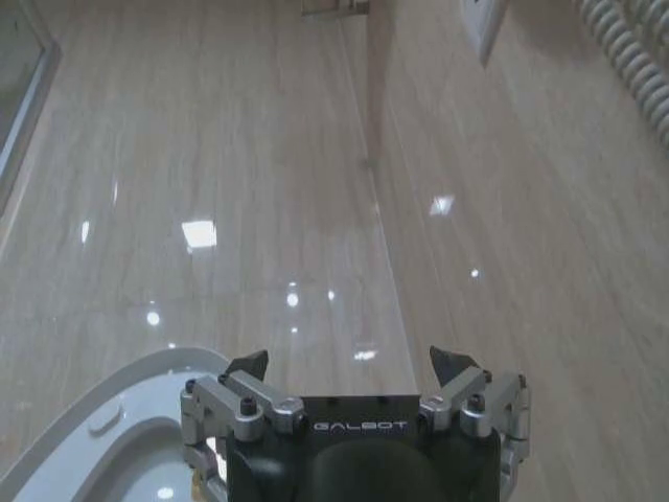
lens-to-pixel column 488, row 197 distance: 450 mm
pixel column 285, row 143 depth estimate: 1049 mm
distance from pixel column 255, row 257 to pixel column 279, row 58: 620 mm
pixel column 488, row 197 to pixel column 534, row 191 dist: 87 mm
